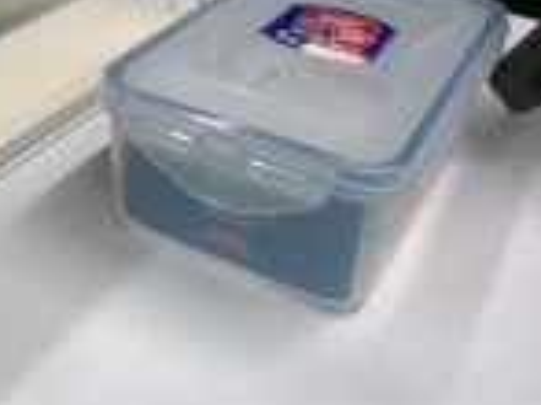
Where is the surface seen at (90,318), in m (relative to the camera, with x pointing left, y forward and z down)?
(0.065, 0.290, 0.041)

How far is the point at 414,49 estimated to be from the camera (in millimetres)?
346

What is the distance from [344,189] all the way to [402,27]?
126 millimetres

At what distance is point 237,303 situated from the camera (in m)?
0.306

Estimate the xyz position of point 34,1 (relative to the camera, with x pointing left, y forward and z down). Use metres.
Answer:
(0.148, 0.479, -0.125)

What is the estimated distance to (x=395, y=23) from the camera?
0.366 metres

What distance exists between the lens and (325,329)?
0.299m

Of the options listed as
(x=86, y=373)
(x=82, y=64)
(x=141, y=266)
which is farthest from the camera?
(x=82, y=64)

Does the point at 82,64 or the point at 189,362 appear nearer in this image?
the point at 189,362

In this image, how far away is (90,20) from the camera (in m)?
0.466

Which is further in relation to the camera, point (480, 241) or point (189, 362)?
point (480, 241)

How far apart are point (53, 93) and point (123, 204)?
97mm

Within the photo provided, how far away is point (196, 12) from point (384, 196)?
0.139 metres

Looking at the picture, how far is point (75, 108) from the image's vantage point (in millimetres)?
392

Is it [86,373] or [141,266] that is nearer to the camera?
[86,373]

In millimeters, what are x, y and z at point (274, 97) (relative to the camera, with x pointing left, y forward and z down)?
(-1, 302, -40)

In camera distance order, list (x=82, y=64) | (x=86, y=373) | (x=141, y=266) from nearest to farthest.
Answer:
(x=86, y=373)
(x=141, y=266)
(x=82, y=64)

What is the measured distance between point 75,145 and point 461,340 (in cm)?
19.6

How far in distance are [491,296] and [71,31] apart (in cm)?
27.3

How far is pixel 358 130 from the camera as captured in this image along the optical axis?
0.287 metres

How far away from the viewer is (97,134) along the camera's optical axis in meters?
0.391

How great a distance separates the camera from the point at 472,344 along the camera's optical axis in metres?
0.302

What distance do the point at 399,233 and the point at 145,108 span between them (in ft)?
0.371
